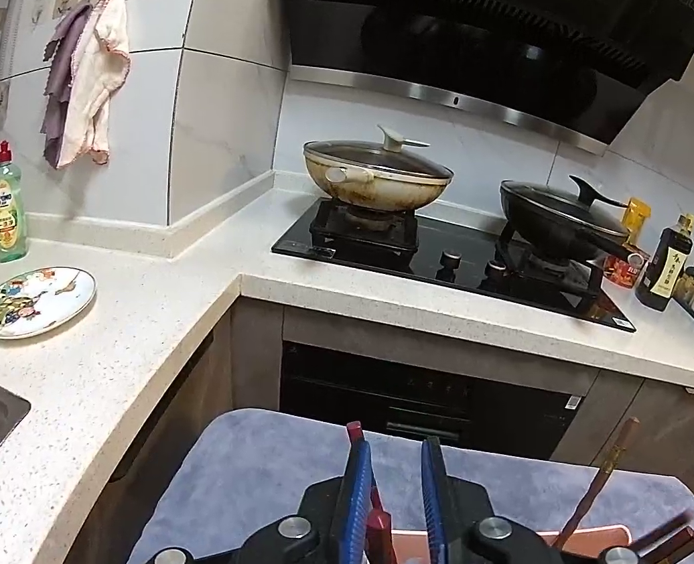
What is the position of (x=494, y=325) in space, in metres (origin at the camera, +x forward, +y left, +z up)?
(0.635, -0.238, -0.067)

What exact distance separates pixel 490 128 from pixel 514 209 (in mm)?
356

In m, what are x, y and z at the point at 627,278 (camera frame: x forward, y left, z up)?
(0.964, -0.778, 0.036)

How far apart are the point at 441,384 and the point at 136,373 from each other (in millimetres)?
518

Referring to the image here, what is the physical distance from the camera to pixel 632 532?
331mm

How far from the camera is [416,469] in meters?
0.423

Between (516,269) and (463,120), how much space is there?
46.9cm

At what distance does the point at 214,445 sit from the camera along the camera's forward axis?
42.2 centimetres

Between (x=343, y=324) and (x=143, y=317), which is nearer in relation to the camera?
(x=143, y=317)

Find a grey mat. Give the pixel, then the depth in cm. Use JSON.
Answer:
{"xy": [260, 476], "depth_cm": 39.2}

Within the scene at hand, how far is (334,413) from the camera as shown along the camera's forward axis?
781mm

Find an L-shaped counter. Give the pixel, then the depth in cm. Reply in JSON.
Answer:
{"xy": [126, 376], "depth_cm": 40.0}

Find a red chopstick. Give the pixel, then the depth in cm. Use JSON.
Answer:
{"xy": [377, 530], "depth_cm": 11.9}

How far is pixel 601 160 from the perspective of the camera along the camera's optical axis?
1019mm

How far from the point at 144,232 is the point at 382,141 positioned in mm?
703

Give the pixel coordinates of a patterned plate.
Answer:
(35, 302)

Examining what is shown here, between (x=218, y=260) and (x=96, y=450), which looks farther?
(x=218, y=260)

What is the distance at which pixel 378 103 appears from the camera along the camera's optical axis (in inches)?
42.07

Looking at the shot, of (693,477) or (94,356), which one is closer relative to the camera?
(94,356)

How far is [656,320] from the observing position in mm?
805

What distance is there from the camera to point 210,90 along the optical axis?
0.670 metres

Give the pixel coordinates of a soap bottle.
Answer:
[9,208]
